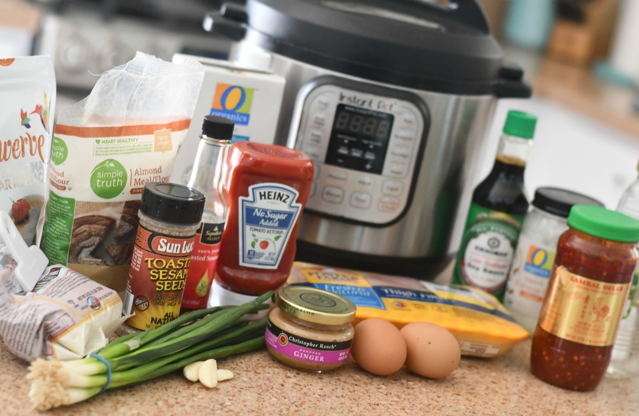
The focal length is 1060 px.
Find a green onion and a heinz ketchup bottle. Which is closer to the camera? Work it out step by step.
Green onion: pixel (149, 355), depth ≈ 79.9 cm
Heinz ketchup bottle: pixel (260, 219), depth ≈ 90.8 cm
Compare the depths: 79.9 < 90.8
Closer: green onion
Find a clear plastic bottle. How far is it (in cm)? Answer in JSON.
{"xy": [213, 208], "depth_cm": 91.6}
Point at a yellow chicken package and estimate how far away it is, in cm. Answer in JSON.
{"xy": [422, 306], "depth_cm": 96.0}
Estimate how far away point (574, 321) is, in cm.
89.3
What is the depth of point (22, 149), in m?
0.854
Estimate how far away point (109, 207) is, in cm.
87.6
